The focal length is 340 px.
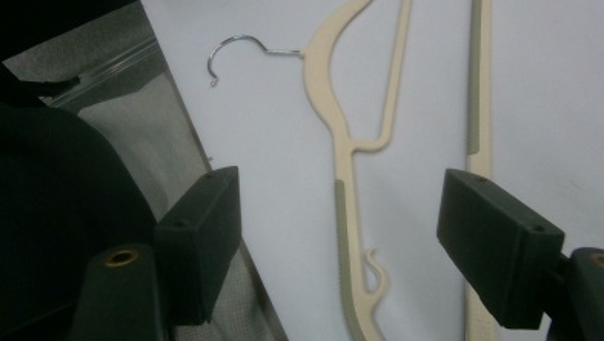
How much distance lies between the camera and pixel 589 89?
0.197 meters

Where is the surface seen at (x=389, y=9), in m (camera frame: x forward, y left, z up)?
(0.258, -0.069, 0.126)

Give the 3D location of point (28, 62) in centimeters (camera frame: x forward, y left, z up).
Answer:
(140.3, 113.8, 45.2)

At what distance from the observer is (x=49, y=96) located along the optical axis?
4.225 ft

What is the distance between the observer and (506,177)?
0.186 m

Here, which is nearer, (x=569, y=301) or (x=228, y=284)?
(x=569, y=301)

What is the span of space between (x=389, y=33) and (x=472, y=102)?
0.276 ft

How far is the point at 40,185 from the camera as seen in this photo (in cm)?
25.8

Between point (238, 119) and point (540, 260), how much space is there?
0.207 meters

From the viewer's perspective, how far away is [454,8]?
245 millimetres

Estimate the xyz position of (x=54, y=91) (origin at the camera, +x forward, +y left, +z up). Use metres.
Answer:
(1.287, 0.946, 0.303)

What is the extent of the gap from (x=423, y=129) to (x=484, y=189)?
0.433 feet

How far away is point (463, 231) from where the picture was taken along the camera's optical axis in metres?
0.089

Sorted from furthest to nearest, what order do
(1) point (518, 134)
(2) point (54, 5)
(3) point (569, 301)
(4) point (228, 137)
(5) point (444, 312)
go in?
(2) point (54, 5) > (4) point (228, 137) > (1) point (518, 134) > (5) point (444, 312) > (3) point (569, 301)

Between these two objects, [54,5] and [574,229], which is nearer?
[574,229]

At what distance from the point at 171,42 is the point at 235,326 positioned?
0.788ft

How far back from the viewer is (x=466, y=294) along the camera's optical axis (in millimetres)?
165

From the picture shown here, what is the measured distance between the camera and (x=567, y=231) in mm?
168

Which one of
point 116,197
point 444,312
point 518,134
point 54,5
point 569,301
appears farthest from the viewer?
point 54,5

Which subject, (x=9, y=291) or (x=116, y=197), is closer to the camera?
(x=9, y=291)

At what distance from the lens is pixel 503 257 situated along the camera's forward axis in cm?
7.3

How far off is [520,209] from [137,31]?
156.7cm

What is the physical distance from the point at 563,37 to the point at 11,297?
389 mm
